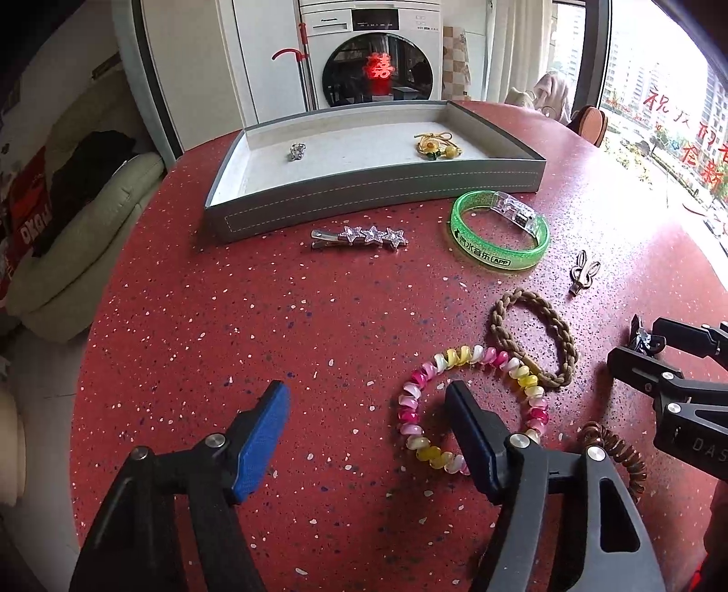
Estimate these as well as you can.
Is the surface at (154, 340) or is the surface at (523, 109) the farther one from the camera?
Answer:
surface at (523, 109)
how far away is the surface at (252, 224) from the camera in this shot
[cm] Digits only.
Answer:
18.7
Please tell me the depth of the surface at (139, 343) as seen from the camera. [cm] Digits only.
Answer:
15.2
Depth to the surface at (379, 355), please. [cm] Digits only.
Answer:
13.6
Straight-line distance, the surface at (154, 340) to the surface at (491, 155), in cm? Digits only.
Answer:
35.4
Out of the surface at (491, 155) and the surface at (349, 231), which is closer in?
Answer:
surface at (349, 231)
